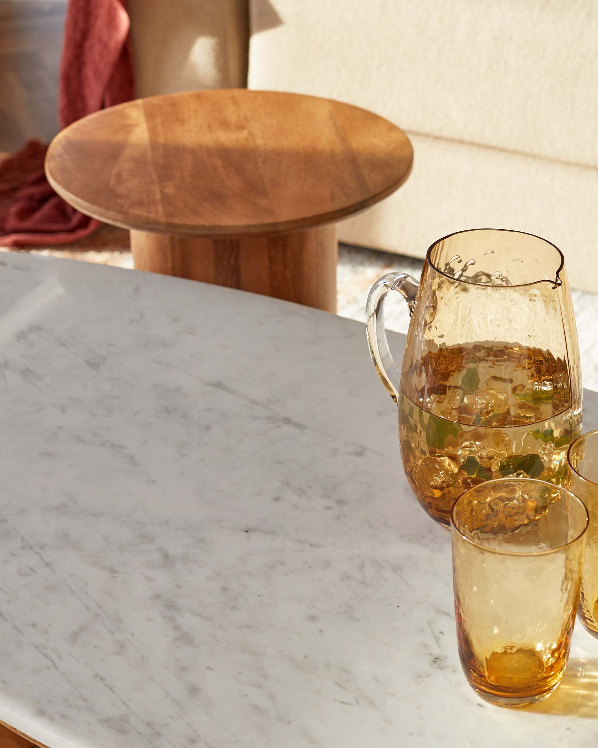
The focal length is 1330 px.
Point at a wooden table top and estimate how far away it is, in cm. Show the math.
Location: (228, 164)
Endpoints: (46, 167), (410, 158)
Size in the image = √((410 - 46)² + (167 - 158)²) = 364 px
Physical size ≈ 53.9 cm
Distance from the camera = focal length · physical size / size in the image = 1330 · 53.9 / 364 = 196.9 cm
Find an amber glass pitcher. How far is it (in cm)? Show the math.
Location: (483, 363)
Endpoints: (447, 525), (492, 229)
Size in the image = √((492 - 447)² + (525 - 229)²) = 299 px
Physical size ≈ 21.7 cm
Distance from the camera = focal length · physical size / size in the image = 1330 · 21.7 / 299 = 96.5 cm
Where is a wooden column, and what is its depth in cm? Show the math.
Location: (250, 262)
Endpoints: (132, 250), (336, 271)
Size in the image = √((336 - 132)² + (271 - 250)²) = 205 px
Physical size ≈ 31.2 cm
Distance from the camera = focal length · physical size / size in the image = 1330 · 31.2 / 205 = 202.4 cm
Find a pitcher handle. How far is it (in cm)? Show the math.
Location: (379, 328)
Endpoints: (391, 273), (392, 399)
Size in the image = √((392 - 391)² + (399 - 273)²) = 126 px
Physical size ≈ 9.7 cm
Distance from the camera = focal length · physical size / size in the image = 1330 · 9.7 / 126 = 102.4 cm
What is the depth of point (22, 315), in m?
1.301
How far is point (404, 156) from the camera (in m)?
1.981
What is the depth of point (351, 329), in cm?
127.6
